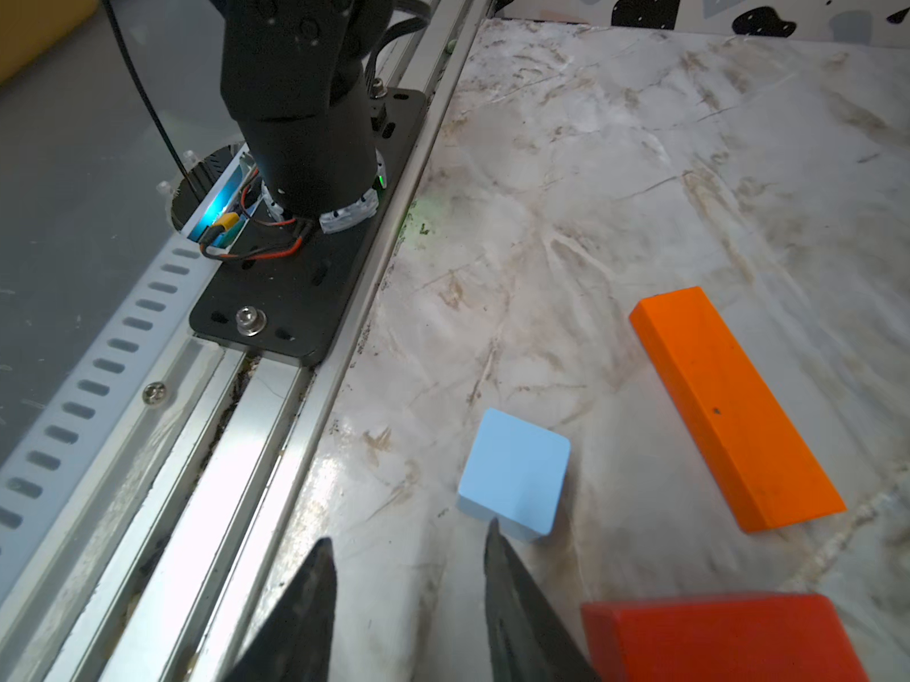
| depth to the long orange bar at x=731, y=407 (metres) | 0.14 |
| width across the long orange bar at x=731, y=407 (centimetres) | 3 |
